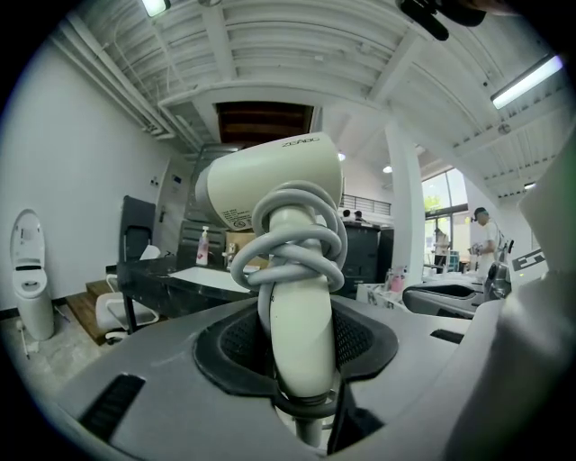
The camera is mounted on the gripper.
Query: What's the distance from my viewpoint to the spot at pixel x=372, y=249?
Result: 1.28 m
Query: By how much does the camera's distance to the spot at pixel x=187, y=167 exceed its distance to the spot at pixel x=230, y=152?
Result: 1.22 m
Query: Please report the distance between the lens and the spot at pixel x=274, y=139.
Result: 1.75 m
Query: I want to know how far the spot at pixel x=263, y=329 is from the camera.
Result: 0.09 m
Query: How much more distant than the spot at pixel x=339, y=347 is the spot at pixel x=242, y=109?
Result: 1.30 m
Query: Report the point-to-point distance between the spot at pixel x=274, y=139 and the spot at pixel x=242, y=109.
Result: 0.60 m
